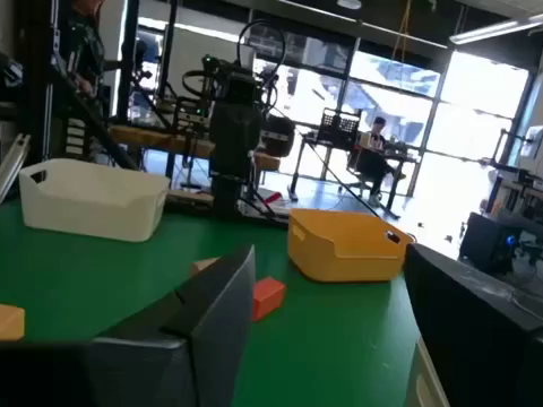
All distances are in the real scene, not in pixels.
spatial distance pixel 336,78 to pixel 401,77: 0.79 m
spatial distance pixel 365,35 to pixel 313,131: 1.27 m
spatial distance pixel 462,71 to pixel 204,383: 5.00 m
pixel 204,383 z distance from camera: 0.07 m
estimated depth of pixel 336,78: 4.15 m
